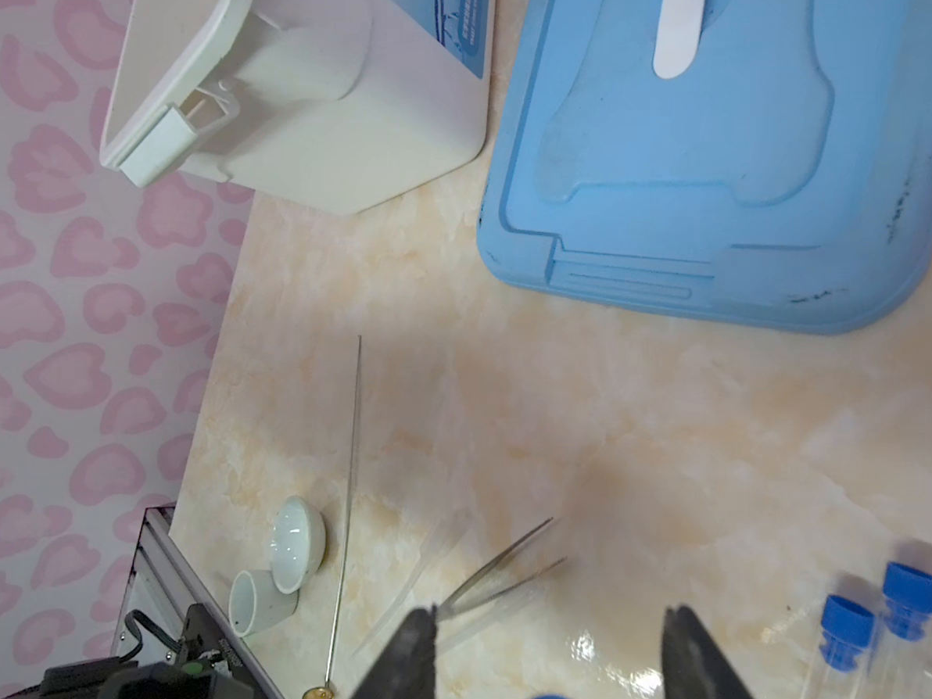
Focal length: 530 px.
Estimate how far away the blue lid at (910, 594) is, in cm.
16.7
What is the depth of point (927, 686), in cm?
17.4
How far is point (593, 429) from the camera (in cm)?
27.4
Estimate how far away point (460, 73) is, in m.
0.345
